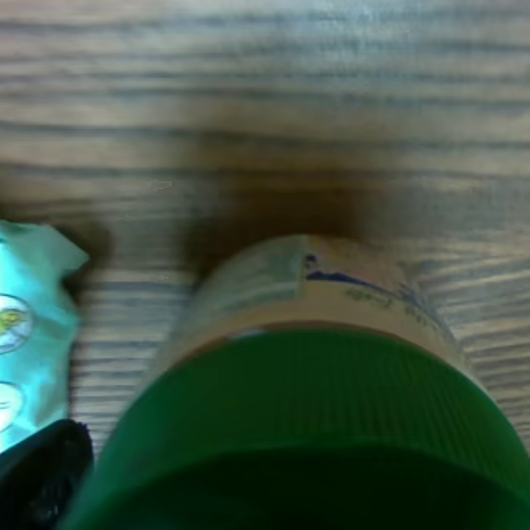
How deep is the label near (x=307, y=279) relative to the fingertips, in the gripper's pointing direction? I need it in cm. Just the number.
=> 1.1
